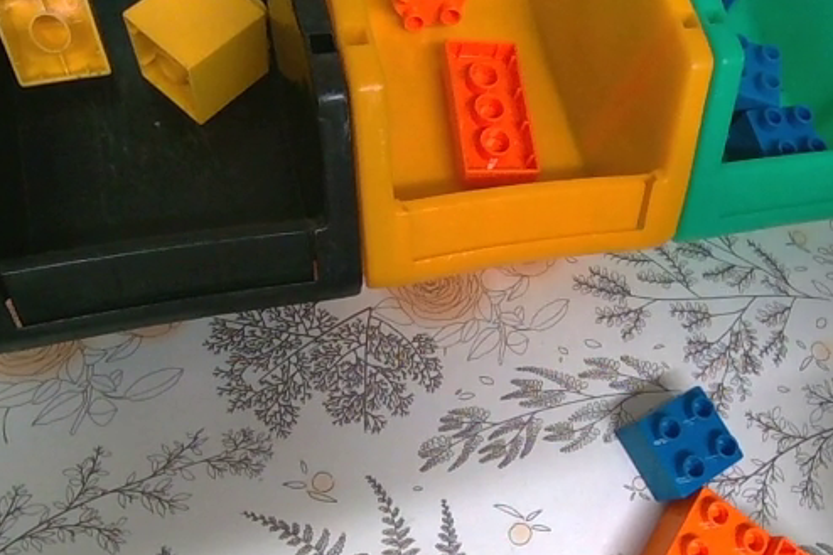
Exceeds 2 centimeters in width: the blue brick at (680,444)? Yes
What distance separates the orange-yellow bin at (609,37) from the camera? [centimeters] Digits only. 25
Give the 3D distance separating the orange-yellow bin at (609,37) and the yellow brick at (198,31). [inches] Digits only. 6
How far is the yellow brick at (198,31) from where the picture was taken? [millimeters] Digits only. 230
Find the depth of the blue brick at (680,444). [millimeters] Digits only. 240
